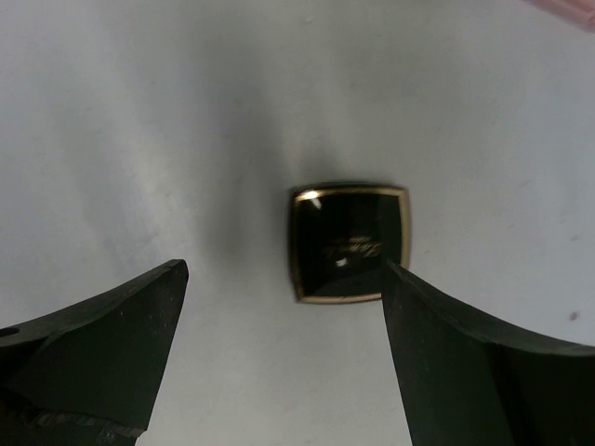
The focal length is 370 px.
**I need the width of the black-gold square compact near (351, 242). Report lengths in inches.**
around 2.7in

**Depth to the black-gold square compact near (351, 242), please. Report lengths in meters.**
around 0.196m

